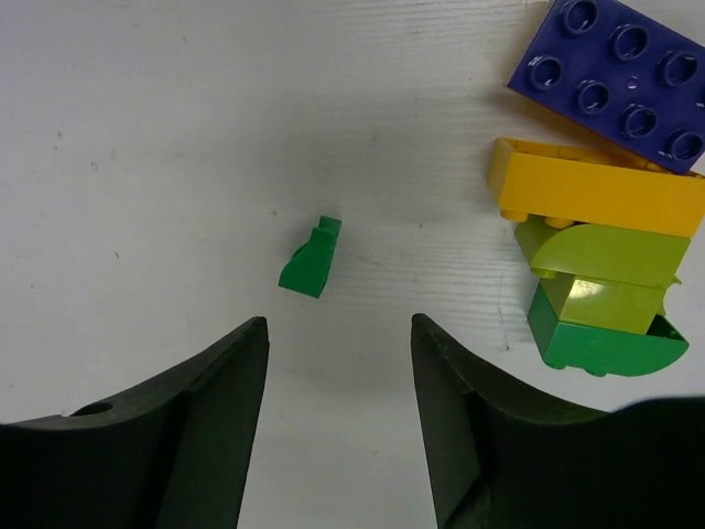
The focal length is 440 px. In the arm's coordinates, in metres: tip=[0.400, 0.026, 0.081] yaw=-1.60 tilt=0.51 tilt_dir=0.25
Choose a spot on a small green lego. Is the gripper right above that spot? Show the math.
Small green lego: at (304, 274)
Where the gripper would land: (361, 267)
Error right in the picture ≈ -0.021 m
Error up in the picture ≈ 0.003 m
Picture right, in the arm's axes = (cos(yaw), sin(yaw)) = (cos(-1.60), sin(-1.60)) = (-0.029, -1.000)
Picture up, in the arm's axes = (-sin(yaw), cos(yaw)) = (1.000, -0.029)
Move = error right × picture right + error up × picture up = -0.021 × (-0.029, -1.000) + 0.003 × (1.000, -0.029) = (0.004, 0.021) m
Target = tip + move = (0.400, 0.026) + (0.004, 0.021) = (0.404, 0.047) m
Length of the move = √(0.004² + 0.021²) = 0.021 m
Lined up (within 0.02 m)? 0.021 ≥ 0.02, so no
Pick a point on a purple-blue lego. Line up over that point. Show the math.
Purple-blue lego: at (603, 65)
Where the gripper would land: (361, 267)
Error right in the picture ≈ 0.076 m
Error up in the picture ≈ 0.080 m
Picture right, in the arm's axes = (cos(yaw), sin(yaw)) = (cos(-1.60), sin(-1.60)) = (-0.029, -1.000)
Picture up, in the arm's axes = (-sin(yaw), cos(yaw)) = (1.000, -0.029)
Move = error right × picture right + error up × picture up = 0.076 × (-0.029, -1.000) + 0.080 × (1.000, -0.029) = (0.078, -0.078) m
Target = tip + move = (0.400, 0.026) + (0.078, -0.078) = (0.478, -0.052) m
Length of the move = √(0.078² + (-0.078)²) = 0.110 m
Lined up before moving (within 0.02 m)? 0.110 ≥ 0.02, so no
